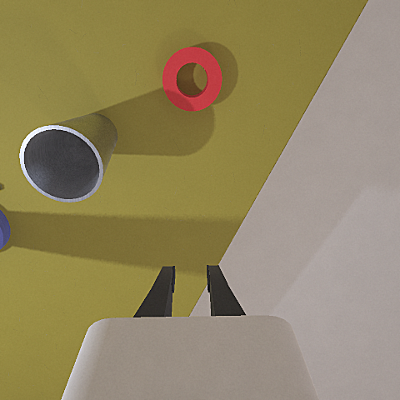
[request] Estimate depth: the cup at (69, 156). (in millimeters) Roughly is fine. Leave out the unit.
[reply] 290
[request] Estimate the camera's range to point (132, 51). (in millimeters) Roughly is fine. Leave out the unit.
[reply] 285
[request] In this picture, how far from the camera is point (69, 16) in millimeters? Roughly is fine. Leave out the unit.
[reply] 269
